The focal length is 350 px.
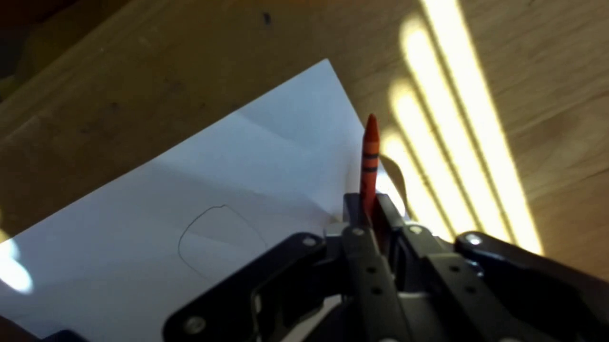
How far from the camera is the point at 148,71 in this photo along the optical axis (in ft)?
0.54

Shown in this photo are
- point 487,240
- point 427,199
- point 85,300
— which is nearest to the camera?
point 487,240

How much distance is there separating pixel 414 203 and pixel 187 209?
0.432ft

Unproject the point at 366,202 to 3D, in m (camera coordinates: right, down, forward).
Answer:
(0.028, 0.014, 0.164)

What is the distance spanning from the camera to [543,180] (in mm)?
197

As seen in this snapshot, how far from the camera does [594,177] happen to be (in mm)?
197

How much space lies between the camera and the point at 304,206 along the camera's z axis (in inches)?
7.98

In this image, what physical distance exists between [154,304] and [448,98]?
228mm

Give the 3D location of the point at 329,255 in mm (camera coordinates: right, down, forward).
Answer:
(8, 29, 122)

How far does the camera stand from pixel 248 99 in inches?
6.71

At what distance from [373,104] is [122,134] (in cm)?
12.8

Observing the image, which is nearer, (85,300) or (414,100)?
(414,100)

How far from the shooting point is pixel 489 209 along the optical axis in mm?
206

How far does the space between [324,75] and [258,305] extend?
0.367 feet

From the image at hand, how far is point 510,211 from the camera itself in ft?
0.68

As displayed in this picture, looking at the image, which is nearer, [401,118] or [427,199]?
[401,118]

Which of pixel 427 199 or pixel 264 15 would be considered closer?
pixel 264 15

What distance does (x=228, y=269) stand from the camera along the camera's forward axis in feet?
0.74

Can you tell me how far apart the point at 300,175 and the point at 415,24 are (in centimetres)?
9.3

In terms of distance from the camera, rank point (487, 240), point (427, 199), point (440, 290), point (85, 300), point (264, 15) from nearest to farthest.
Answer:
1. point (440, 290)
2. point (487, 240)
3. point (264, 15)
4. point (427, 199)
5. point (85, 300)

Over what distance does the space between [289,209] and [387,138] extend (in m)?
0.07

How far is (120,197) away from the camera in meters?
0.20

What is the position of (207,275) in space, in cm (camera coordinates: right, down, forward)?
(-6.5, 6.7, 22.8)
